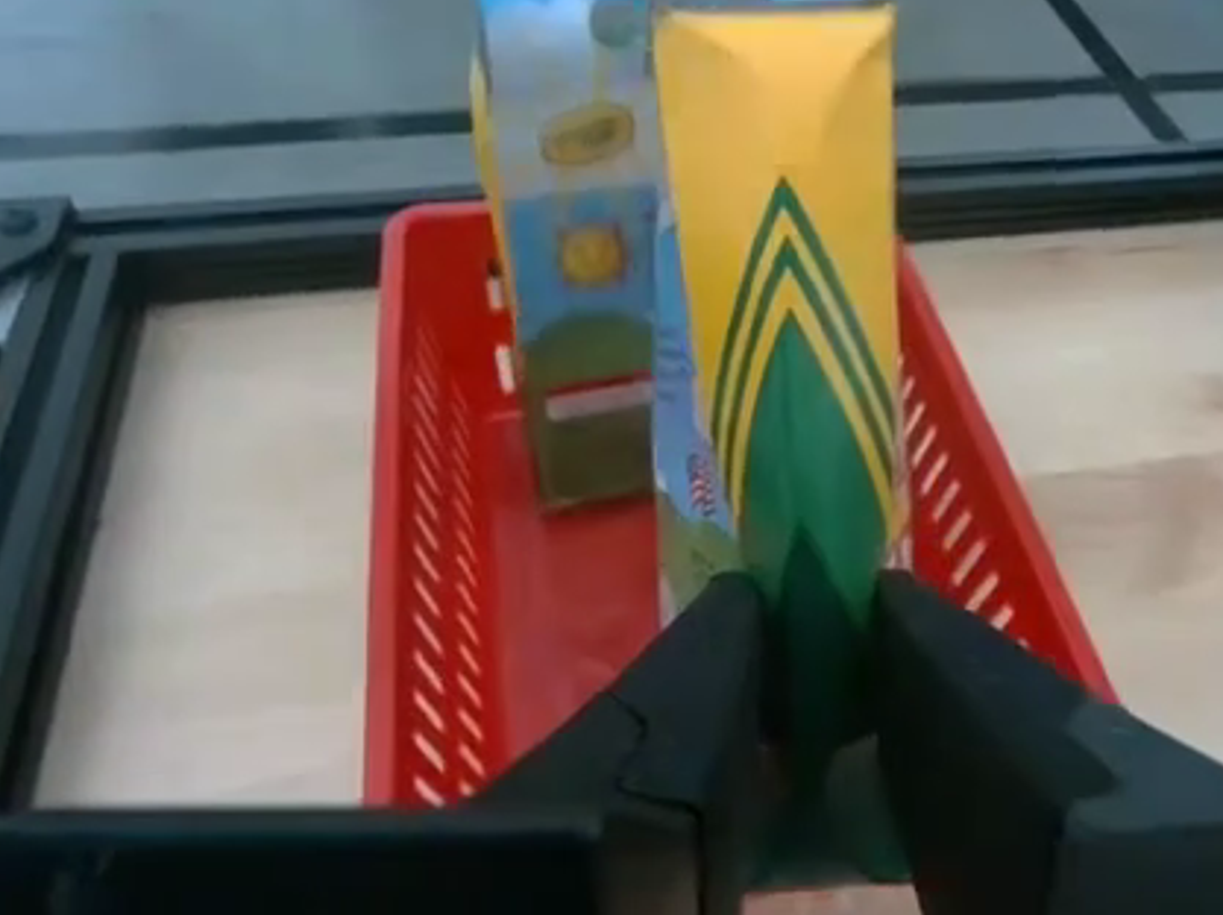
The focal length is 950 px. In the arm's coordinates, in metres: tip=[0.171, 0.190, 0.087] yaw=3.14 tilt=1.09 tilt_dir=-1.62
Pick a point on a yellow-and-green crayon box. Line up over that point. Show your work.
Yellow-and-green crayon box: at (772, 291)
Spot straight below the gripper: (821, 608)
Gap right in the picture ≈ -0.009 m
Gap up in the picture ≈ 0.015 m
Picture right, in the arm's axes = (cos(yaw), sin(yaw)) = (cos(3.14), sin(3.14)) = (-1.000, 0.002)
Picture up, in the arm's axes = (-sin(yaw), cos(yaw)) = (-0.002, -1.000)
Move = gap right × picture right + gap up × picture up = -0.009 × (-1.000, 0.002) + 0.015 × (-0.002, -1.000) = (0.009, -0.015) m
New position = tip + move = (0.171, 0.190) + (0.009, -0.015) = (0.180, 0.175) m
Distance to move = √(0.009² + (-0.015)²) = 0.017 m
Lined up to begin with (within 0.02 m)? 0.017 < 0.02, so yes
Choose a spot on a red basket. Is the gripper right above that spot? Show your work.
Red basket: at (420, 526)
Spot straight below the gripper: (821, 608)
Gap right in the picture ≈ -0.063 m
Gap up in the picture ≈ 0.046 m
Picture right, in the arm's axes = (cos(yaw), sin(yaw)) = (cos(3.14), sin(3.14)) = (-1.000, 0.002)
Picture up, in the arm's axes = (-sin(yaw), cos(yaw)) = (-0.002, -1.000)
Move = gap right × picture right + gap up × picture up = -0.063 × (-1.000, 0.002) + 0.046 × (-0.002, -1.000) = (0.063, -0.046) m
New position = tip + move = (0.171, 0.190) + (0.063, -0.046) = (0.234, 0.144) m
Distance to move = √(0.063² + (-0.046)²) = 0.078 m
Lined up (within 0.02 m)? 0.078 ≥ 0.02, so no
